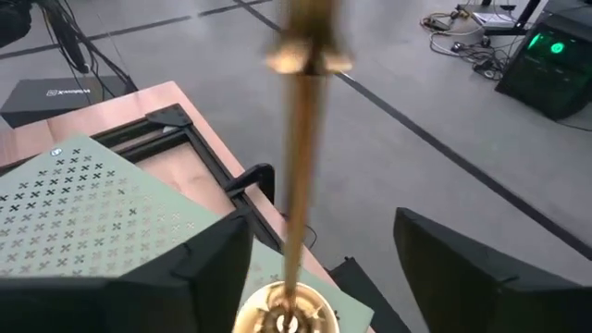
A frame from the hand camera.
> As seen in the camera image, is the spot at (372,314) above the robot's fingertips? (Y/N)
N
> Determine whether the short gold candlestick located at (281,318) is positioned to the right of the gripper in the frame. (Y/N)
N
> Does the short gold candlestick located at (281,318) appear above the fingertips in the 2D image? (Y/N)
N
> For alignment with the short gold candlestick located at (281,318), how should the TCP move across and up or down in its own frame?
Left: 0.8 in and down: 4.0 in
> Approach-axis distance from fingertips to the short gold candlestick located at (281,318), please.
Approx. 2.0 in
